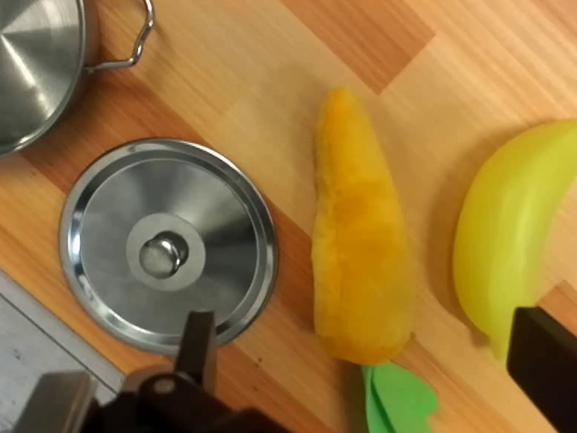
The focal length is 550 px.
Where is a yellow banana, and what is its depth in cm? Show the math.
Pixel: (529, 172)
Endpoints: (473, 322), (547, 124)
Span in pixels = sqrt((547 - 473)**2 + (322 - 124)**2) = 211 px
Actual span ~ 7.9 cm
Distance from the camera = focal length * actual span / span in pixels = 550 * 7.9 / 211 = 20.6 cm
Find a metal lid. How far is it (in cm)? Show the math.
Pixel: (169, 236)
Endpoints: (63, 269), (270, 221)
Span in pixels = sqrt((270 - 63)**2 + (269 - 221)**2) = 212 px
Actual span ~ 9.7 cm
Distance from the camera = focal length * actual span / span in pixels = 550 * 9.7 / 212 = 25.2 cm
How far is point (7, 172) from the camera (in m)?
0.246
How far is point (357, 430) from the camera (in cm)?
26.2
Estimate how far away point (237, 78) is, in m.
0.224
